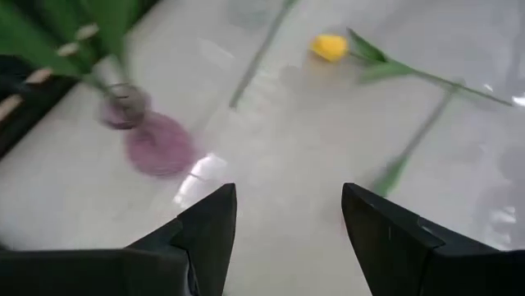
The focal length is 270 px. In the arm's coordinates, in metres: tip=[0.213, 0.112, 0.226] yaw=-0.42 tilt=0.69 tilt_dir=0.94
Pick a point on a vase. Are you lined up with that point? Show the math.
Vase: pixel (152, 141)
Going straight down, the gripper lands at: (242, 226)
Error right in the picture ≈ -0.115 m
Error up in the picture ≈ 0.099 m
Picture right, in the arm's axes = (cos(yaw), sin(yaw)) = (cos(-0.42), sin(-0.42)) = (0.913, -0.408)
Picture up, in the arm's axes = (-sin(yaw), cos(yaw)) = (0.408, 0.913)
Move = error right × picture right + error up × picture up = -0.115 × (0.913, -0.408) + 0.099 × (0.408, 0.913) = (-0.065, 0.137) m
Goal = tip + move = (0.213, 0.112) + (-0.065, 0.137) = (0.148, 0.249) m
Length of the move = √((-0.065)² + 0.137²) = 0.152 m
Lined up (within 0.02 m)? 0.152 ≥ 0.02, so no
